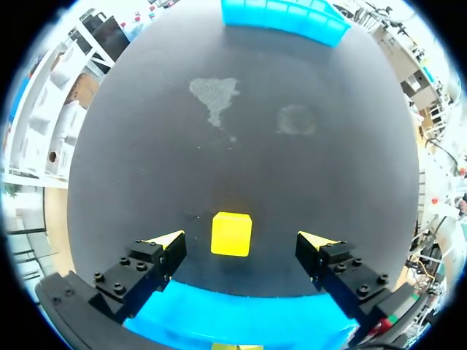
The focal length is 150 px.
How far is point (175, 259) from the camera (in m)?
0.085
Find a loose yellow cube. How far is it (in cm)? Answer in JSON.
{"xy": [231, 235], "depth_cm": 11.3}
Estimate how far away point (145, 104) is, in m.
0.153
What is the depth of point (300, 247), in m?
0.096
